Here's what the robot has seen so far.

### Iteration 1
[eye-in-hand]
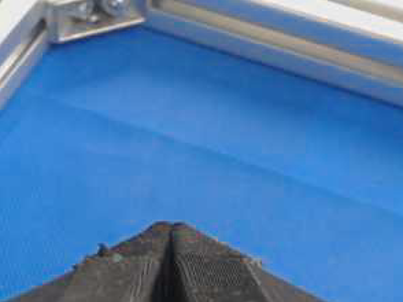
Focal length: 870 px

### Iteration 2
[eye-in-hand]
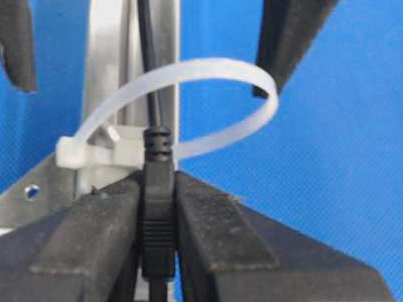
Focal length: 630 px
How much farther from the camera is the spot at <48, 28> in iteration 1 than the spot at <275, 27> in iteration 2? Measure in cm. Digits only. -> 18.1
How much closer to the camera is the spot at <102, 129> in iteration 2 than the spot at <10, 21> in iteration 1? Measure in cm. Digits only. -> 13.8

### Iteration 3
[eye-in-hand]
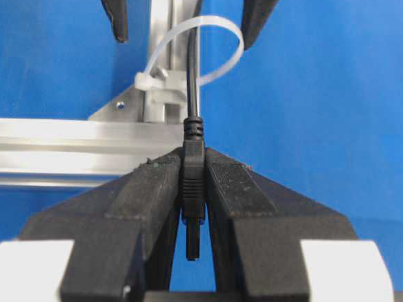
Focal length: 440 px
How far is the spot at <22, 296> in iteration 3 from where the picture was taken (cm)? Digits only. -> 6.1
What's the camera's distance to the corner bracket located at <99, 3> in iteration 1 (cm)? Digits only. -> 34.4
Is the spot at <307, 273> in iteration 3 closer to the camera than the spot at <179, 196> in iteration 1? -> yes
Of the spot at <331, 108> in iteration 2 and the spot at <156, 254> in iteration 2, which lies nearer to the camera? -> spot at <156, 254> in iteration 2
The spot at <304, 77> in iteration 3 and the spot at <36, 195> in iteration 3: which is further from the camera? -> spot at <304, 77> in iteration 3
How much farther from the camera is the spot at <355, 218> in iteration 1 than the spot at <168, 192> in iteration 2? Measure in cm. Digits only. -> 15.0
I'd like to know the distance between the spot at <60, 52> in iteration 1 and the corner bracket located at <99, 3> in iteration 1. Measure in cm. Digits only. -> 2.5
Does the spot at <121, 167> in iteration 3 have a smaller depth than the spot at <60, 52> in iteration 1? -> yes
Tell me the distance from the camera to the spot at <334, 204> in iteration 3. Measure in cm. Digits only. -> 24.8
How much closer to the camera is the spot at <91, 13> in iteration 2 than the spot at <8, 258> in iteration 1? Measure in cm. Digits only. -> 6.2
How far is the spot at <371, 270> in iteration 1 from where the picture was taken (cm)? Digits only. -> 27.3
